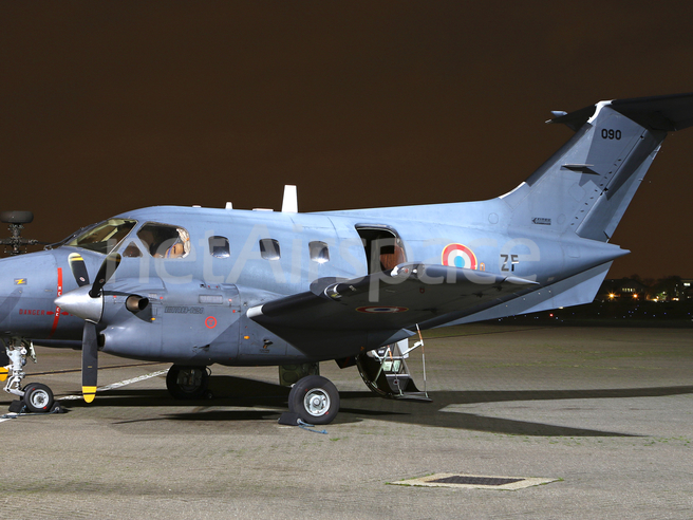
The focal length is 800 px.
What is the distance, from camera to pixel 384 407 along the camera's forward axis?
15529 millimetres

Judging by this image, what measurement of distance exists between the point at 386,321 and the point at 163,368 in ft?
42.6

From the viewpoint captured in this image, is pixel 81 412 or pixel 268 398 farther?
pixel 268 398

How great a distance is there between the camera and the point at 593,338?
4107cm

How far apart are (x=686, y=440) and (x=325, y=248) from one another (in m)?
6.60

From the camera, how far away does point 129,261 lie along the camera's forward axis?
13.0 m

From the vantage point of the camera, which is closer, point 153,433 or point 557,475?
point 557,475

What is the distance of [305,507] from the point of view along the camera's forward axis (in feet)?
24.5

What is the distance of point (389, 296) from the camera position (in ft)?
39.1

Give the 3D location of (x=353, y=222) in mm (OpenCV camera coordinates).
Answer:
(128, -710, 15279)

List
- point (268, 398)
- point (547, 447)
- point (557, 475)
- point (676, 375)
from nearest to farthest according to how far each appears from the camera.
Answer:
point (557, 475) → point (547, 447) → point (268, 398) → point (676, 375)

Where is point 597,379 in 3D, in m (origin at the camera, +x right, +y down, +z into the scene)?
(6.45, 3.09, 20.90)

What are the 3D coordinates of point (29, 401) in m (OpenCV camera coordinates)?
(-5.45, 2.42, 13.64)

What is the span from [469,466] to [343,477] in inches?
65.0

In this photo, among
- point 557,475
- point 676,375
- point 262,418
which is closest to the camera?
point 557,475

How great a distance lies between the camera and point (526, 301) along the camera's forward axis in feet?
52.1

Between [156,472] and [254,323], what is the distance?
4101 mm

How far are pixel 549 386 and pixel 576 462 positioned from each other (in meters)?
9.44

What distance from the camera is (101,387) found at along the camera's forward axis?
1856 centimetres

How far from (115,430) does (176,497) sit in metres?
4.65

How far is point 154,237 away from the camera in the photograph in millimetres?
13285

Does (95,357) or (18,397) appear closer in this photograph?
(95,357)

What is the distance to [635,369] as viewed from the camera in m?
24.0
